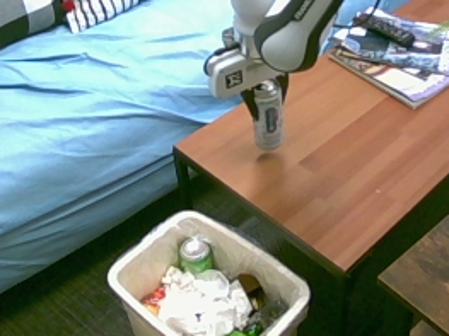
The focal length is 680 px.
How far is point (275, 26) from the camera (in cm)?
95.1
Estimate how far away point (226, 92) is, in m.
1.14
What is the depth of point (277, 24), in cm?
94.9
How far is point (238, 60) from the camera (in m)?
1.11
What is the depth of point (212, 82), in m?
1.12
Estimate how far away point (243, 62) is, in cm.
112.2
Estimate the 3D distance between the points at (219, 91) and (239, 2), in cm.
17.3
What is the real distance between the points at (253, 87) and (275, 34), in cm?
24.8
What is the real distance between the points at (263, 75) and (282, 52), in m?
0.21
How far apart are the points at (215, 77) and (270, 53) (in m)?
0.17
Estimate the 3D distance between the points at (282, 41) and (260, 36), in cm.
4.2
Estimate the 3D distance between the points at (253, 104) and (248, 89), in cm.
4.2
